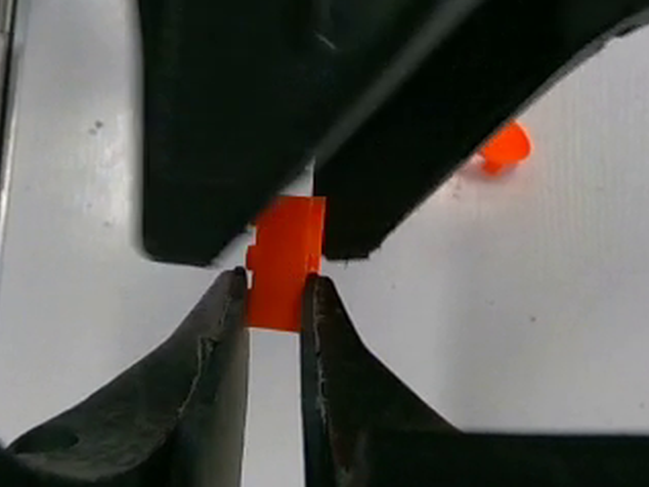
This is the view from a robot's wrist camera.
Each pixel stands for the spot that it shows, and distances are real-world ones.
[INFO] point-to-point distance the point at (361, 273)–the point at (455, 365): 68 millimetres
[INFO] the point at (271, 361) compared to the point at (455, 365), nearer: the point at (271, 361)
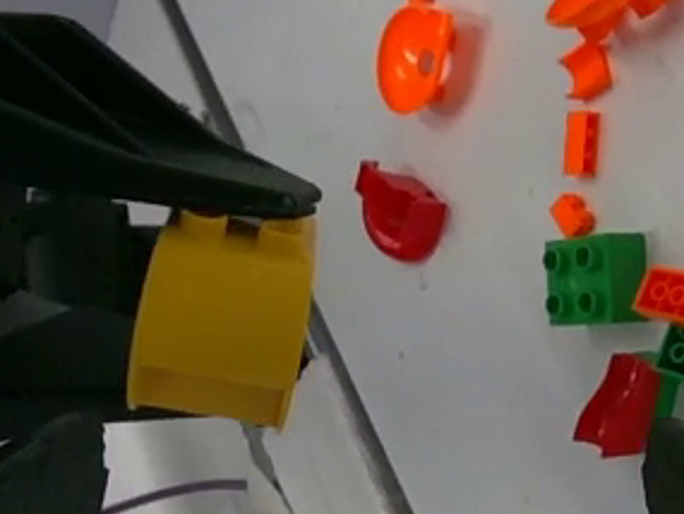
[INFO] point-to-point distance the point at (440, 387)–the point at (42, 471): 319 millimetres
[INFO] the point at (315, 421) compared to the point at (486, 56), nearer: the point at (486, 56)
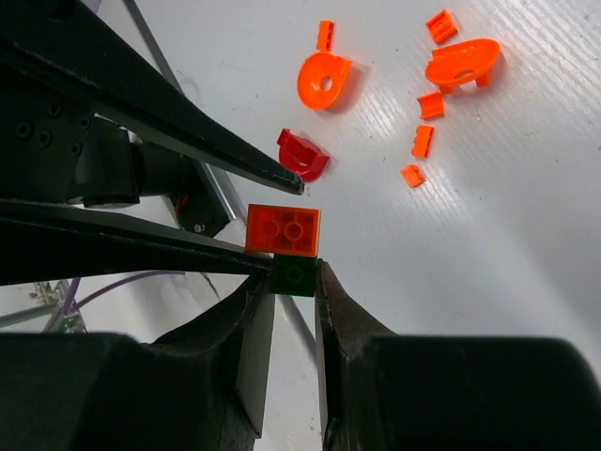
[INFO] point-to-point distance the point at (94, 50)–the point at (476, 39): 252 millimetres
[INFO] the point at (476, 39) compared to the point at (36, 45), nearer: the point at (36, 45)
